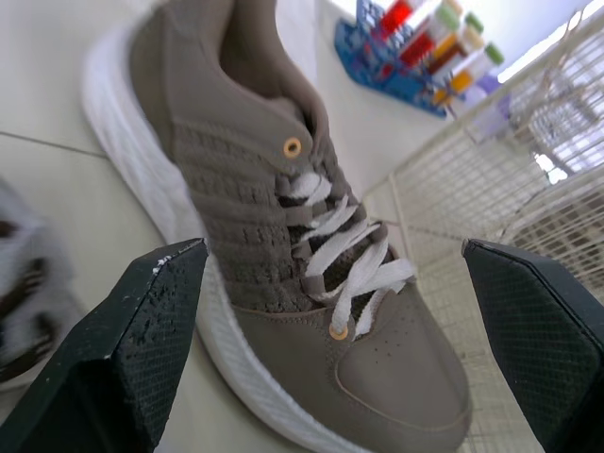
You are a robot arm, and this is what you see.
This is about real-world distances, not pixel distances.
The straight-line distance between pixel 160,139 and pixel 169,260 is 10.4 centimeters.
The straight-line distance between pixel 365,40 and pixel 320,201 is 37.7 centimeters.
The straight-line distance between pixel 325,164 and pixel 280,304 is 6.5 centimeters.
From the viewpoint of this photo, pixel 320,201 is 16.1 centimeters away.
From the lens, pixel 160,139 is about 16.3 centimeters away.
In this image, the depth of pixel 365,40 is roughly 46.1 centimeters.
